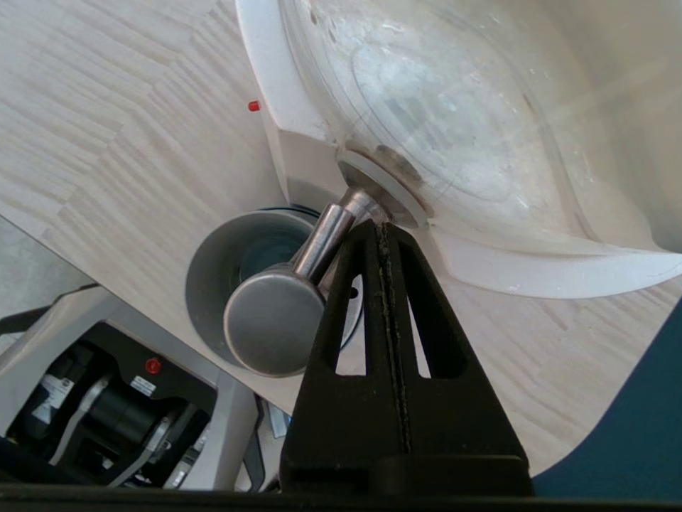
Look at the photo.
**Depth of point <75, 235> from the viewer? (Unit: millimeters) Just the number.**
366

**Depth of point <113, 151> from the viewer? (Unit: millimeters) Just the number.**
369

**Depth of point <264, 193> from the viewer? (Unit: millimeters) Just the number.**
376

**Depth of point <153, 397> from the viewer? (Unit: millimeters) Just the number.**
895

